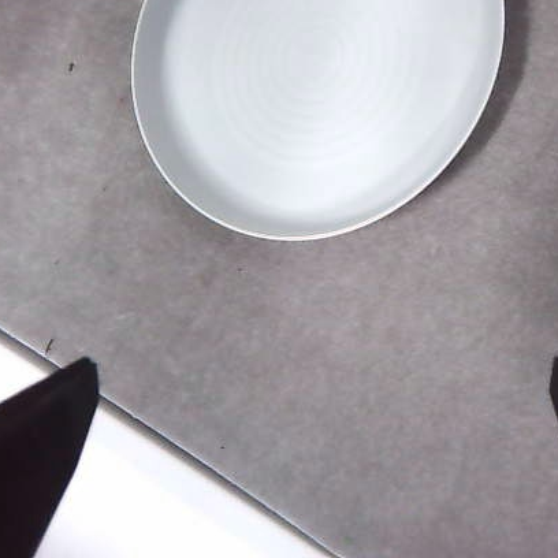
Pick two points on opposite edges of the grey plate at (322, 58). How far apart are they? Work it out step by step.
Real size: about 18.2 cm
Opposite edges: (131, 71), (497, 71)
Size in the image = 497 - 131 = 366 px
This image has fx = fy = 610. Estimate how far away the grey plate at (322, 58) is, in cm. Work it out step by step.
Depth = focal length * real size / size in the image = 610 * 18.2 / 366 = 30.3 cm
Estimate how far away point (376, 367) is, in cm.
27.8
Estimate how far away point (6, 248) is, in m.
0.359
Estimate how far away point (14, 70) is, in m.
0.373
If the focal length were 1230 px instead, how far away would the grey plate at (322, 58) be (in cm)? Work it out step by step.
Depth = focal length * real size / size in the image = 1230 * 18.2 / 366 = 61.2 cm
